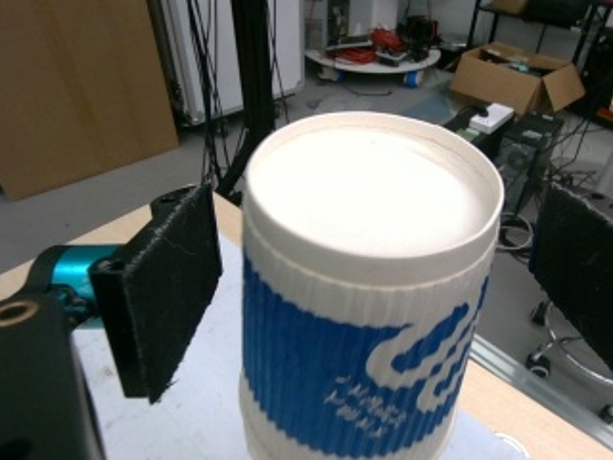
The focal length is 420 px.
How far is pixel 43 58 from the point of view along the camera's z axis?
62.55 inches

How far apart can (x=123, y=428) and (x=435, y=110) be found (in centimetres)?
239.6

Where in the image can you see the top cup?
(368, 317)

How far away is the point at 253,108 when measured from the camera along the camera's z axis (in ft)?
4.817

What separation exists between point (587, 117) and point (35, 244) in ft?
9.043

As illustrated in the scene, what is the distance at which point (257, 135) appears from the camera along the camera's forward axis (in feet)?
4.987

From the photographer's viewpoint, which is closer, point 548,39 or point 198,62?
point 198,62

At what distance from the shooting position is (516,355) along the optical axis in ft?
4.141

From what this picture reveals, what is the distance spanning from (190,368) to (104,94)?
5.405 ft

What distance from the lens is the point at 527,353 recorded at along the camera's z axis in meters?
1.266

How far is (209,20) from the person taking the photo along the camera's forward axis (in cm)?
168.9

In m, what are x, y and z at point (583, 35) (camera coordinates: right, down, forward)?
(1.542, -1.085, 2.174)

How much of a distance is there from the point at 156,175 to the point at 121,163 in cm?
17.2

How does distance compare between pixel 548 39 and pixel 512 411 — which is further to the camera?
pixel 548 39

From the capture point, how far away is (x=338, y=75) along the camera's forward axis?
9.143ft

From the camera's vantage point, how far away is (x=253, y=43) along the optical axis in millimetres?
1324

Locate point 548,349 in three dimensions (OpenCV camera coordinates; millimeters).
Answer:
(749, 371, 1221)
